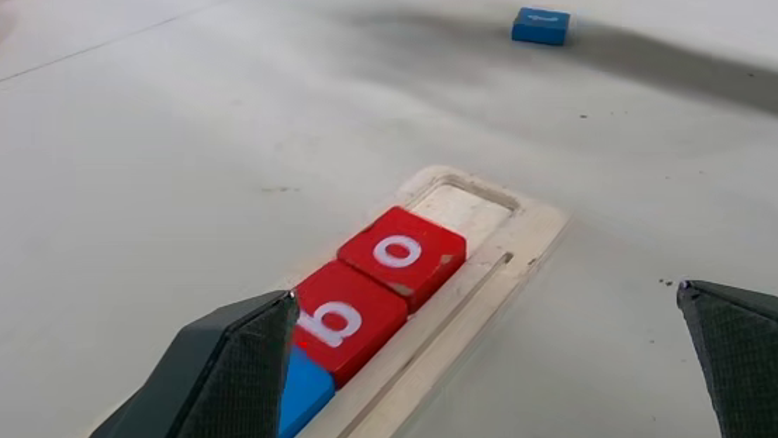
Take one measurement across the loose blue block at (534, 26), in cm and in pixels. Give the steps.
Physical size ≈ 3.2 cm
Opposite edges: (514, 23), (568, 31)
Size in the image = √((568 − 514)² + (31 − 23)²) = 55 px
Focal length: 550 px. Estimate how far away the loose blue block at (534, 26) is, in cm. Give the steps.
Distance = focal length × physical size ÷ size in the image = 550 × 3.2 ÷ 55 = 32.0 cm
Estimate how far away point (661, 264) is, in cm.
19.1
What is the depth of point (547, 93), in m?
0.281
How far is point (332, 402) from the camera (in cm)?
14.5
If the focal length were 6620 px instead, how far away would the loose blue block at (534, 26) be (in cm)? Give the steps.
Distance = focal length × physical size ÷ size in the image = 6620 × 3.2 ÷ 55 = 385.2 cm
